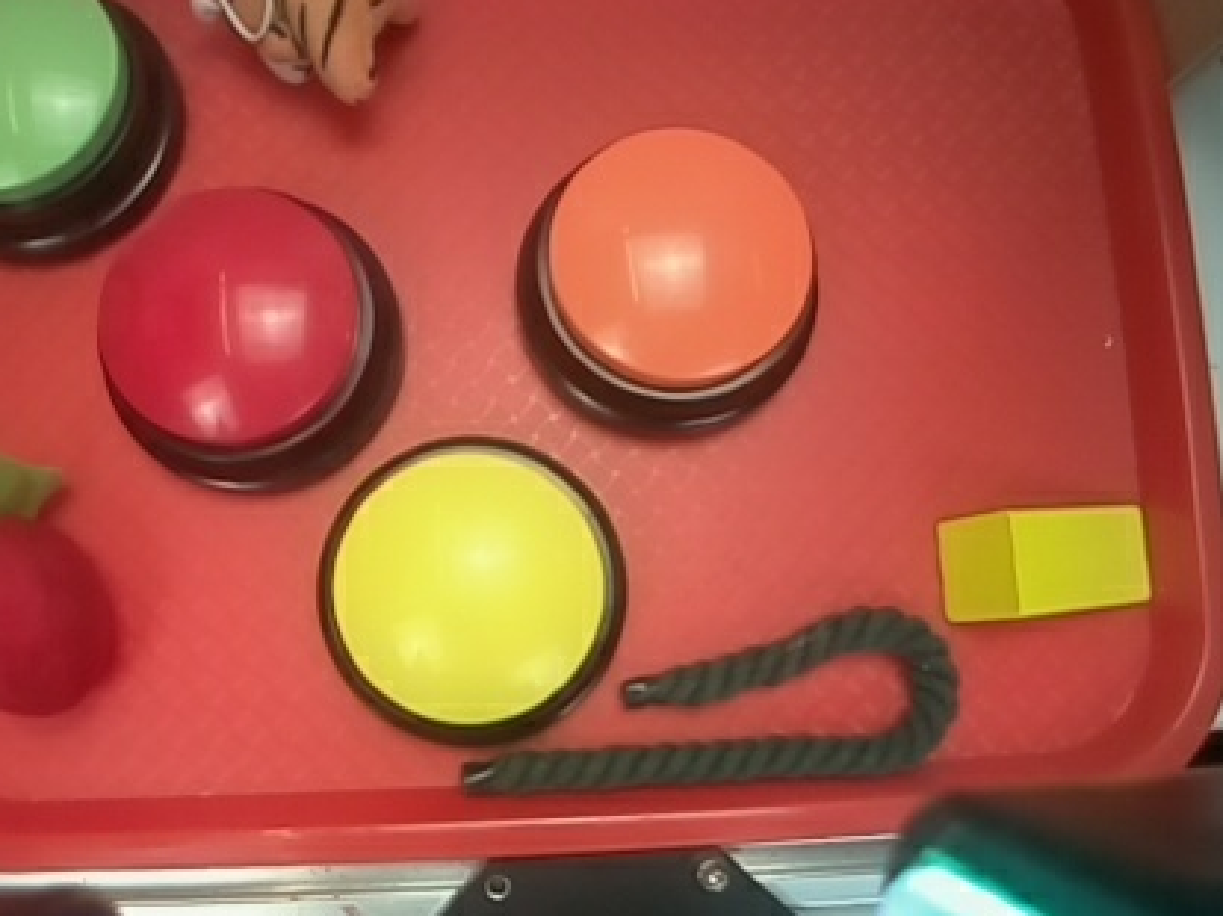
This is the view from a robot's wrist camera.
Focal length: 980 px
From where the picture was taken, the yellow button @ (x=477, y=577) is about 25.5 cm away.
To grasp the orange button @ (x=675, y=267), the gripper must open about 7.6 cm.
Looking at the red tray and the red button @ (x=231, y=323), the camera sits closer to the red button.
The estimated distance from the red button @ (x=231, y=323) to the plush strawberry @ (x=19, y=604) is 9.4 cm.
